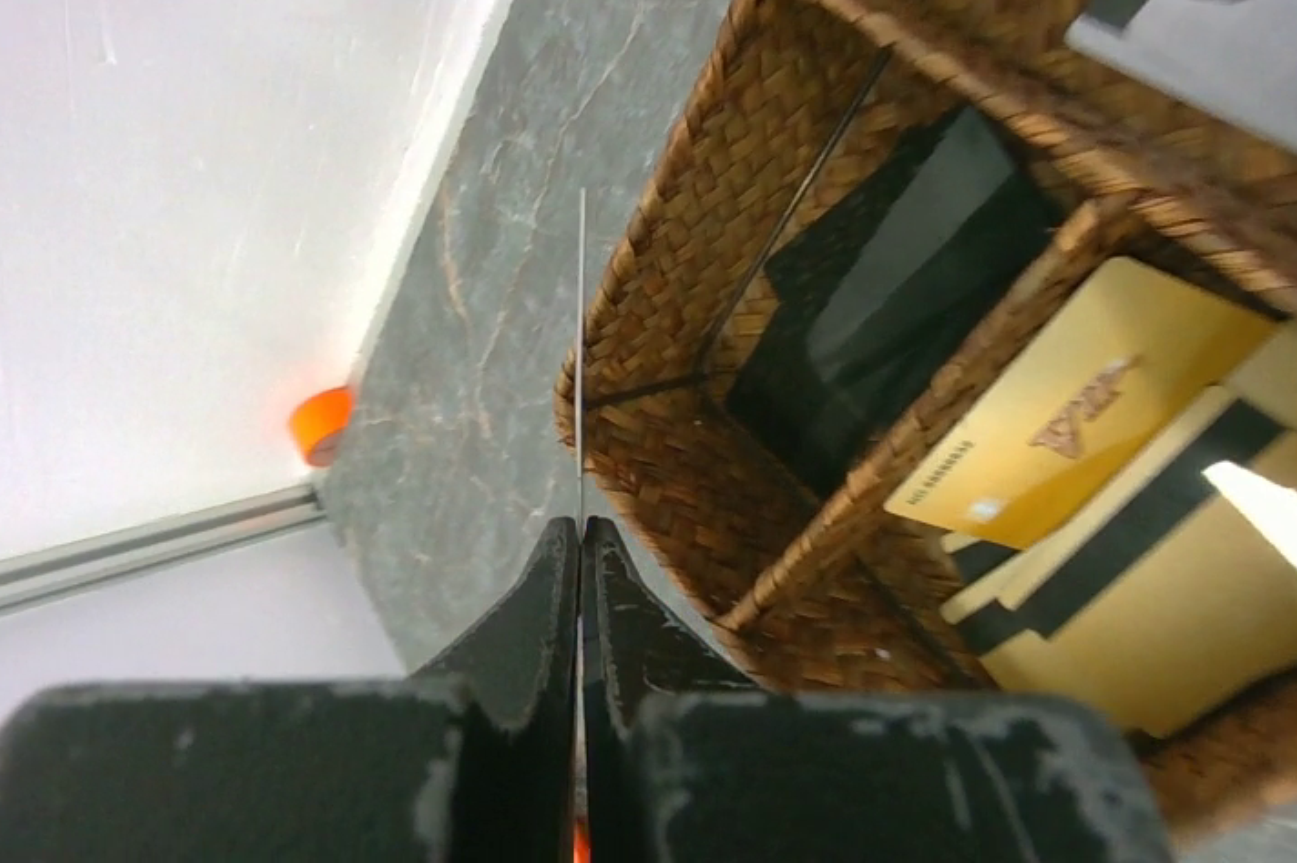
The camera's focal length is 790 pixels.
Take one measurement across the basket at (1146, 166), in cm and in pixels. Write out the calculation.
Real size ≈ 17.6 cm
Edges: (645, 544), (1140, 84)
Size in pixels = √((1140 - 645)² + (544 - 84)²) = 676 px
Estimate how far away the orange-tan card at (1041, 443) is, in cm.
19.2
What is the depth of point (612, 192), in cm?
33.2
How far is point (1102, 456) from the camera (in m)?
0.205
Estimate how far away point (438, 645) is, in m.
0.540
